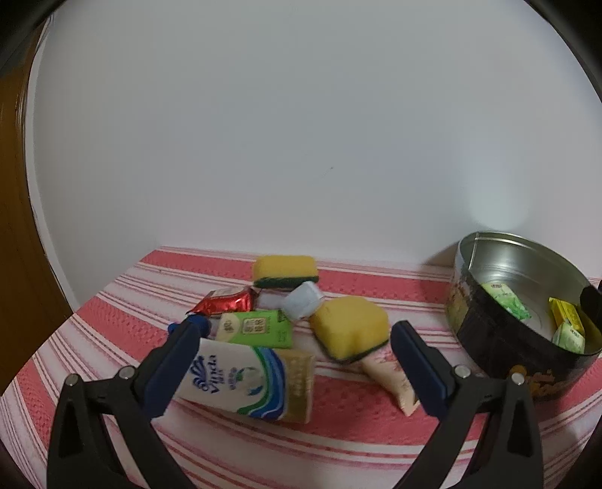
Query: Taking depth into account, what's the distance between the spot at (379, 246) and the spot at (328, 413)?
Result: Approximately 9.6in
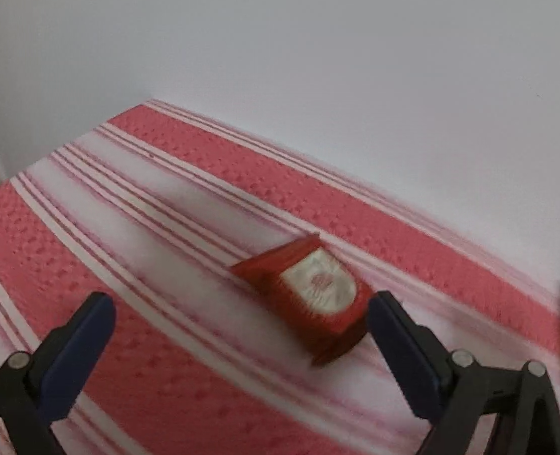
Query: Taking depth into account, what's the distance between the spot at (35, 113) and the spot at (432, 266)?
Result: Approximately 29.2in
